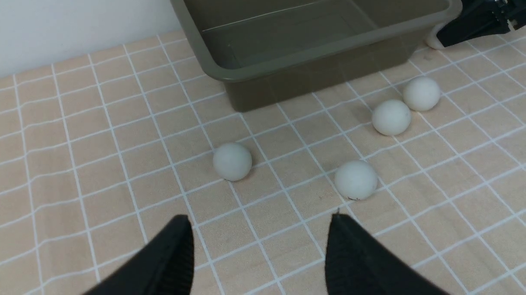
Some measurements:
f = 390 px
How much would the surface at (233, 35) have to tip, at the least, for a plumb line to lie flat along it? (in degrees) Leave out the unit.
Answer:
90
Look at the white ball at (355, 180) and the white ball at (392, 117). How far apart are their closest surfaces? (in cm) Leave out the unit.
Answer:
6
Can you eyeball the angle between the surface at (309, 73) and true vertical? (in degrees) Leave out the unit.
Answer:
14
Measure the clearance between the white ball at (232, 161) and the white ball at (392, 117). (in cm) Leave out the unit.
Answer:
14
